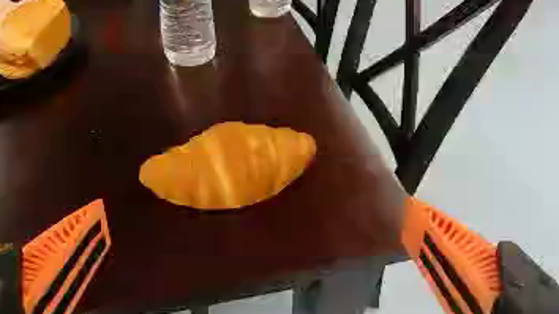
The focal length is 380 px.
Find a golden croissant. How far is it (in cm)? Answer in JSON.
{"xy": [228, 166], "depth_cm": 28.4}
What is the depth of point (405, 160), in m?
0.639
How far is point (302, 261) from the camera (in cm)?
26.6
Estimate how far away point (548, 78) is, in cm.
168.7
